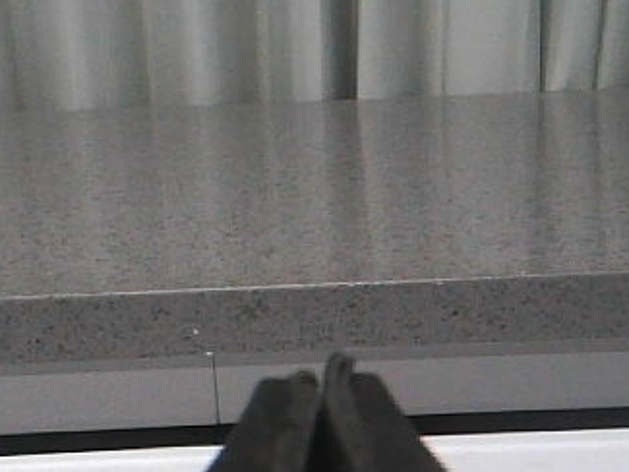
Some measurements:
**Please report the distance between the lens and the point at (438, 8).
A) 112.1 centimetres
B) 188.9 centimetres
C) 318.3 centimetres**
A

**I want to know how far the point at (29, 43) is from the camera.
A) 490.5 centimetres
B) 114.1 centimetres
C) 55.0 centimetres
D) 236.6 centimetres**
B

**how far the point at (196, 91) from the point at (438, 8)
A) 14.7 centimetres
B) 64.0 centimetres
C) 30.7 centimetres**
C

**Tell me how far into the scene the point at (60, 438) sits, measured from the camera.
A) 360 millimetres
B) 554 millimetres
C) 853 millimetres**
B

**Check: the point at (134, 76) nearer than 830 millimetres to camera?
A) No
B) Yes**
A

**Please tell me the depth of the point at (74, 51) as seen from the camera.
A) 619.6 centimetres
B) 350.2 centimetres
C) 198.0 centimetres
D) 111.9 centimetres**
D

